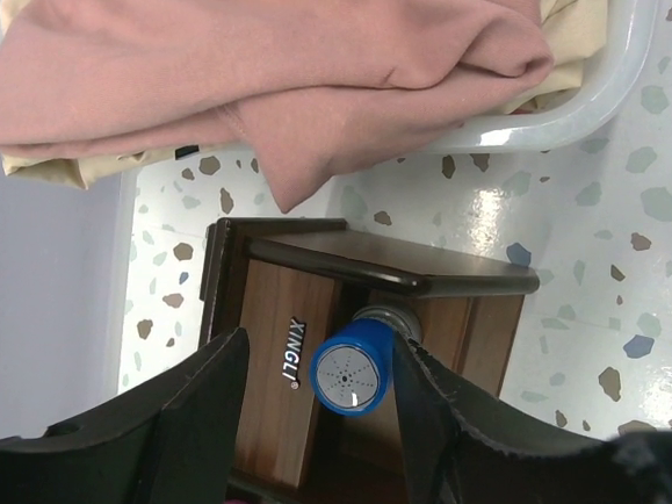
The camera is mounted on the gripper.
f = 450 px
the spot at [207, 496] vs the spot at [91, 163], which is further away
The spot at [91, 163], by depth.
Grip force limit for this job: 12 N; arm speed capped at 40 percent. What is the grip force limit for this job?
12 N
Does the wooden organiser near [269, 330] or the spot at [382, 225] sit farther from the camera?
The spot at [382, 225], it's more distant.
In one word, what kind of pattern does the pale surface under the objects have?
Speckled
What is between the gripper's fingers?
A blue cylinder with a pale, dotted round end is between the fingers.
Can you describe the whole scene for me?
Two dark gripper fingers reach into a brown wooden box with dark edges, around a blue cylindrical object. Above the box, a pale plastic container holds pink and cream cloth. Everything is on a shiny white surface with scattered coloured flecks.
